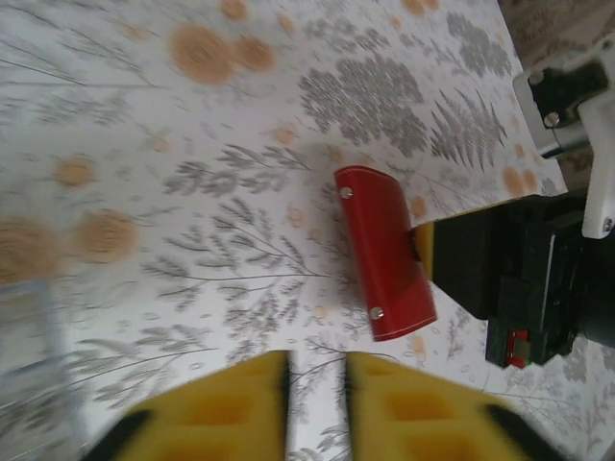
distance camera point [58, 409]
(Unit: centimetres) I'd estimate 17 cm.
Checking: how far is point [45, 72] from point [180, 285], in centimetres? My estimate is 14 cm.
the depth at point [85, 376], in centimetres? Roughly 18 cm.
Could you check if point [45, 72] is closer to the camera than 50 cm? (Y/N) Y
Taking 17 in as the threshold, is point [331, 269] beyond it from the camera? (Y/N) N
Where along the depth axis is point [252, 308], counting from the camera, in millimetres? It's roughly 231 mm from the lens.
